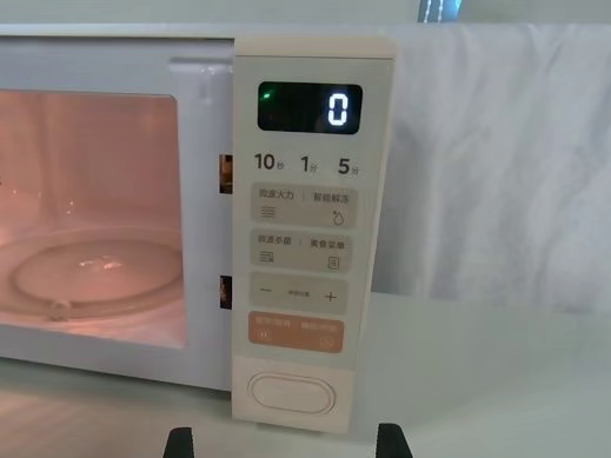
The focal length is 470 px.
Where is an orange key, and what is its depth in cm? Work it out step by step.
Pixel: (296, 332)
Endpoints: (248, 327), (343, 337)
Size in pixels = sqrt((343 - 248)^2 + (337 - 327)^2) = 96 px
Physical size: about 5.9 cm
Distance from the camera = focal length * physical size / size in pixels = 470 * 5.9 / 96 = 28.9 cm
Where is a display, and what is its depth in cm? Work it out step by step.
Pixel: (311, 108)
Endpoints: (258, 106), (361, 109)
Size in pixels = sqrt((361 - 258)^2 + (109 - 106)^2) = 103 px
Physical size: about 5.2 cm
Distance from the camera = focal length * physical size / size in pixels = 470 * 5.2 / 103 = 23.7 cm
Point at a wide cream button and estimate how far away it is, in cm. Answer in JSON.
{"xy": [291, 393], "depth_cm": 30.4}
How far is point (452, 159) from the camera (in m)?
0.57
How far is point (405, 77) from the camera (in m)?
0.55
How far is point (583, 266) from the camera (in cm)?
58.1
